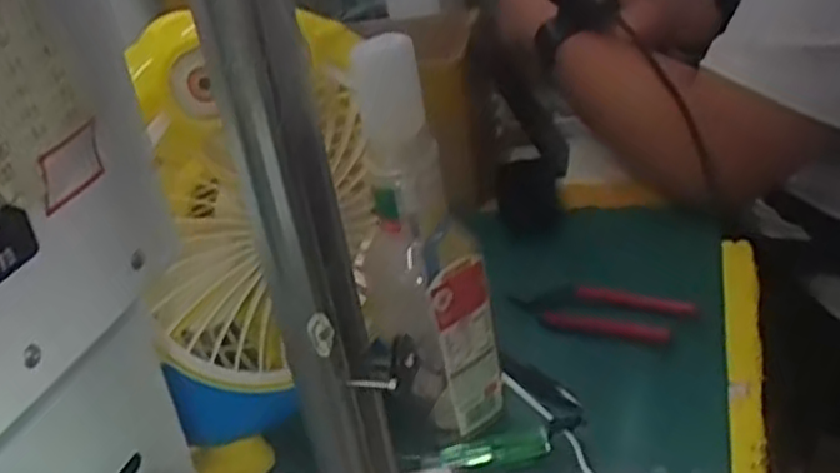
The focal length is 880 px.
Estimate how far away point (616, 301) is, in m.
0.631
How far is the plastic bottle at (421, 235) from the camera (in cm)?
51.7
